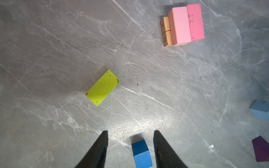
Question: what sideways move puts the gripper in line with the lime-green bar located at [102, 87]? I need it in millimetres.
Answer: 49 to the left

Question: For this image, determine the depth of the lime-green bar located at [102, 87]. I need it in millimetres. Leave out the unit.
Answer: 169

